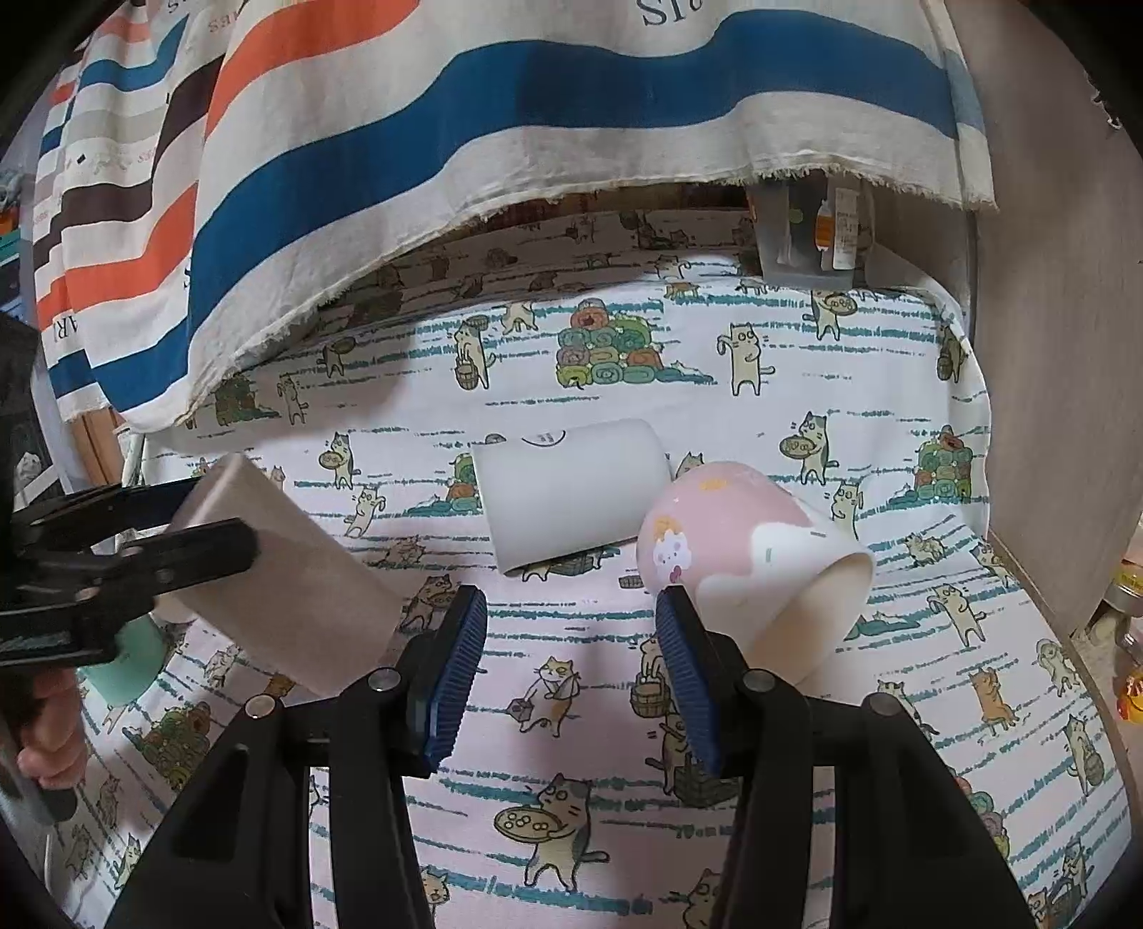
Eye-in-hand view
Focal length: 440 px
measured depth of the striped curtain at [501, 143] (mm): 181
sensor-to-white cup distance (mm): 238
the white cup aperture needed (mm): 70
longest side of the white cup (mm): 108
